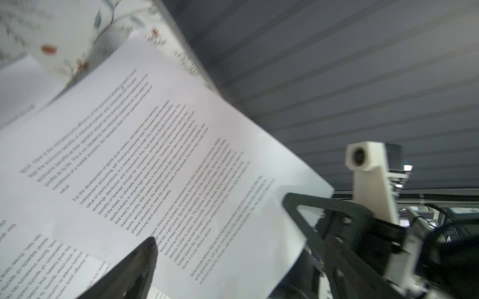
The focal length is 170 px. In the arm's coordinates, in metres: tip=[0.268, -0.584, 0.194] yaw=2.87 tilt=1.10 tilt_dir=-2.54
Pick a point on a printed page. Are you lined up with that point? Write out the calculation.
Printed page: pixel (140, 159)
Spot straight below the gripper: (142, 229)
Gap right in the image ≈ -0.010 m
Gap up in the image ≈ 0.065 m
Image right, in the arm's axes = (cos(yaw), sin(yaw)) = (cos(2.87), sin(2.87)) = (-0.963, 0.268)
Image up, in the arm's axes = (-sin(yaw), cos(yaw)) = (-0.268, -0.963)
Move = gap right × image right + gap up × image up = -0.010 × (-0.963, 0.268) + 0.065 × (-0.268, -0.963) = (-0.008, -0.065) m
Target = tip + move = (0.268, -0.584) + (-0.008, -0.065) = (0.260, -0.649) m
Length of the move = √((-0.008)² + (-0.065)²) = 0.065 m
Lined up (within 0.02 m)? 0.065 ≥ 0.02, so no
